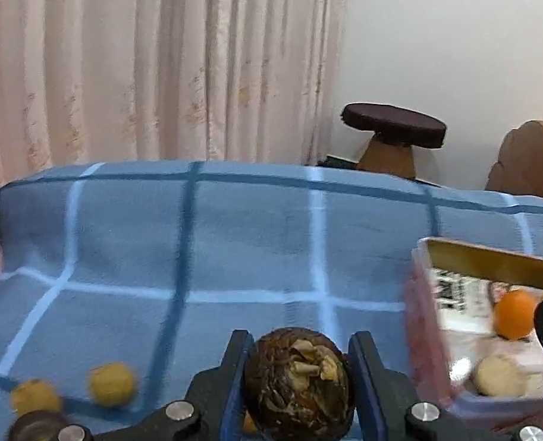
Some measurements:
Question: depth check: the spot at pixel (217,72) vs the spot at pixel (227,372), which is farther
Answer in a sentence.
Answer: The spot at pixel (217,72) lies farther out.

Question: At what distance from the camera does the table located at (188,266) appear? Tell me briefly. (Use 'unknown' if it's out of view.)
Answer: About 270 mm.

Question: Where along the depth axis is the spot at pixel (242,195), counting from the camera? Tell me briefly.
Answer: Estimated at 297 mm.

